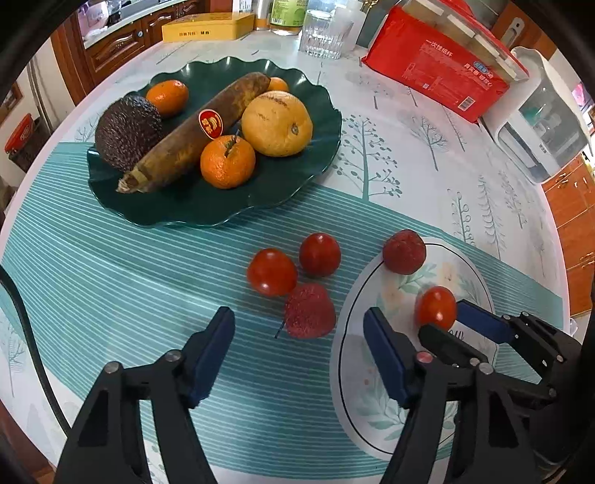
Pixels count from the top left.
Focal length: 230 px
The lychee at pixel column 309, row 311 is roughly 2.8 cm across.
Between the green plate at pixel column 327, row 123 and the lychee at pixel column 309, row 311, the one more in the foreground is the lychee.
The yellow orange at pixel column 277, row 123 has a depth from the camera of 13.8 cm.
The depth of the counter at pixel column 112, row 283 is 12.6 cm.
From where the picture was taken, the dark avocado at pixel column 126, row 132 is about 11.2 cm away.
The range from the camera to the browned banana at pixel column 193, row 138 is 13.4 cm.
